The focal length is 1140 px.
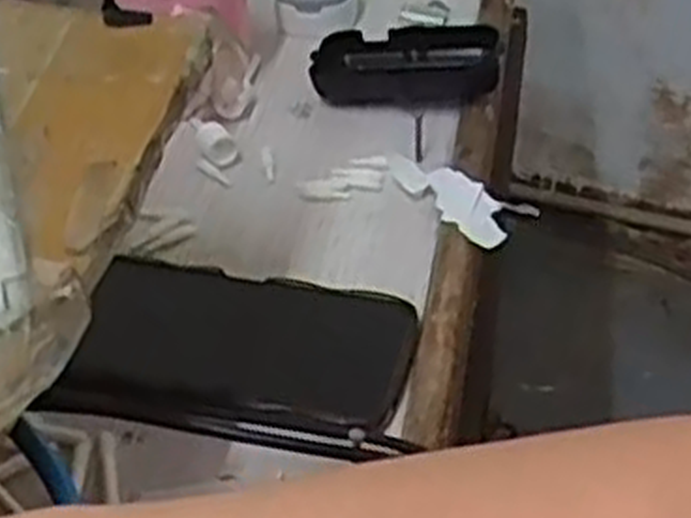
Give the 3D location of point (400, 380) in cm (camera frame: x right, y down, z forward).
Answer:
(2.5, 5.5, 51.7)

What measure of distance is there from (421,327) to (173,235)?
0.149m

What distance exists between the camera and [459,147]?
0.656 meters

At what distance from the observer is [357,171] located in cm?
64.3

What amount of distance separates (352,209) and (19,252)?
275 millimetres

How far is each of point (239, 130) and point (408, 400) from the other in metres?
0.231

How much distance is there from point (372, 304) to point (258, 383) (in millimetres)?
80

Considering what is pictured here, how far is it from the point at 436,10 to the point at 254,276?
28.6 cm

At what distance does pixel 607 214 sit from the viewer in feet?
5.631

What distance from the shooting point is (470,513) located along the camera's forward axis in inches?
10.29

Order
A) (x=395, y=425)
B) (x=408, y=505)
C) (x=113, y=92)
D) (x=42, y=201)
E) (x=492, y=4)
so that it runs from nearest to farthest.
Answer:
(x=408, y=505) < (x=42, y=201) < (x=113, y=92) < (x=395, y=425) < (x=492, y=4)

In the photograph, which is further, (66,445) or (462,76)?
(462,76)

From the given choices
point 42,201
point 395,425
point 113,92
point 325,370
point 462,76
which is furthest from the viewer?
point 462,76

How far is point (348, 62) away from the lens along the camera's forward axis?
2.339ft

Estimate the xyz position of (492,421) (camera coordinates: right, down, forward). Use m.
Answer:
(0.154, 0.169, 1.191)

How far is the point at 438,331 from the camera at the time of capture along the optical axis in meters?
0.539

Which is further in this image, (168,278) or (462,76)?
(462,76)

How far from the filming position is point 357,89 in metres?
0.702

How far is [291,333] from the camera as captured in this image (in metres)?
0.576

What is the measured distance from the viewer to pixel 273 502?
0.252 m

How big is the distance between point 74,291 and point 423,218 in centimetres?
27.6

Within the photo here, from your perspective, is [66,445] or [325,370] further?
[325,370]

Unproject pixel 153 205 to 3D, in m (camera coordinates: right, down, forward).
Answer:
(-0.106, -0.029, 0.631)
